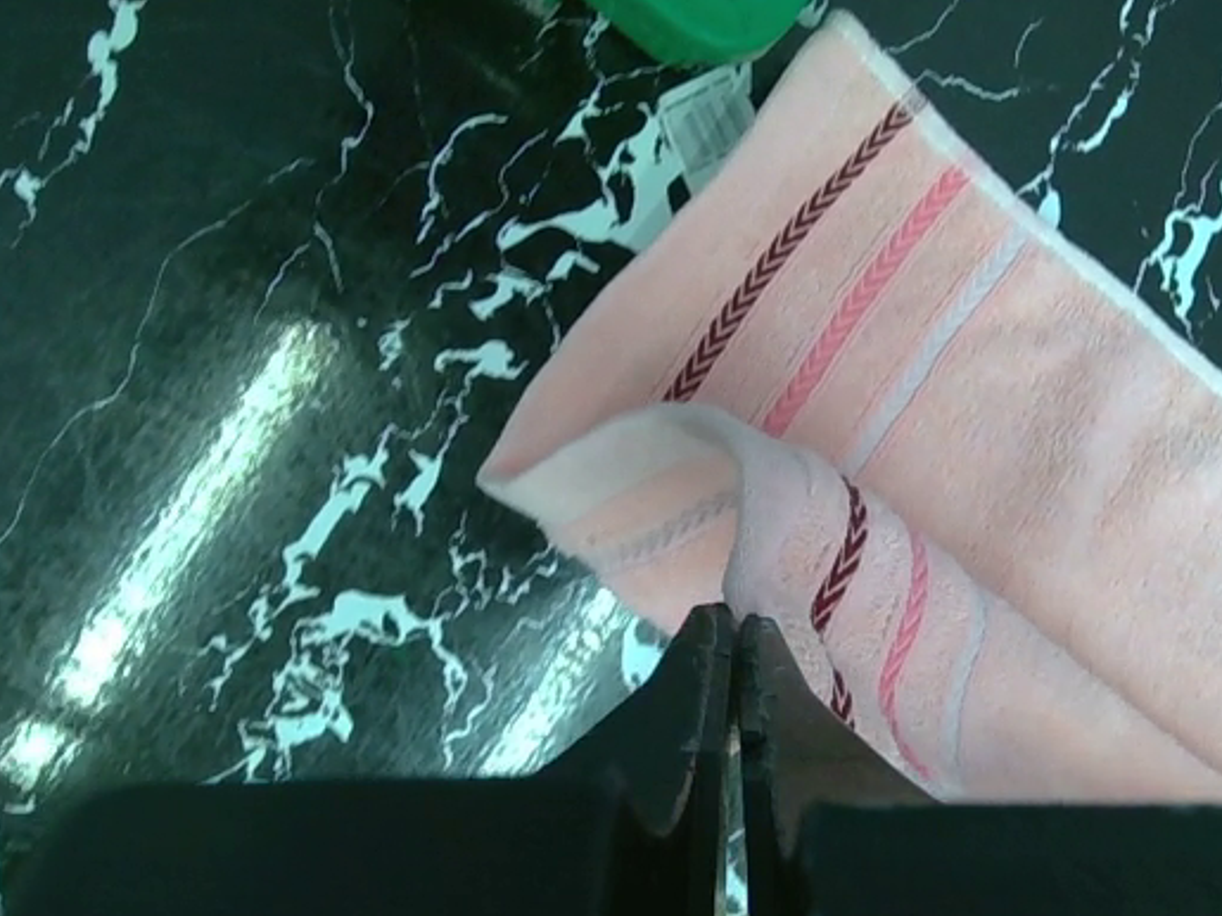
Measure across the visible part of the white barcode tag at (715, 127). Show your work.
Real size ~ 2.6 cm
Endpoints: (673, 146), (754, 111)
Size in the image = sqrt((754 - 673)**2 + (146 - 111)**2) = 88 px
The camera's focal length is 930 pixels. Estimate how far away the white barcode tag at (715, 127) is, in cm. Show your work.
Depth = focal length * real size / size in the image = 930 * 2.6 / 88 = 27.5 cm
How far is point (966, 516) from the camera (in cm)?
30.2
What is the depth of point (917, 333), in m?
0.289
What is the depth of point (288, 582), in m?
0.248
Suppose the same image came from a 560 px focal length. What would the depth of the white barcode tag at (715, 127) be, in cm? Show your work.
Depth = focal length * real size / size in the image = 560 * 2.6 / 88 = 16.5 cm
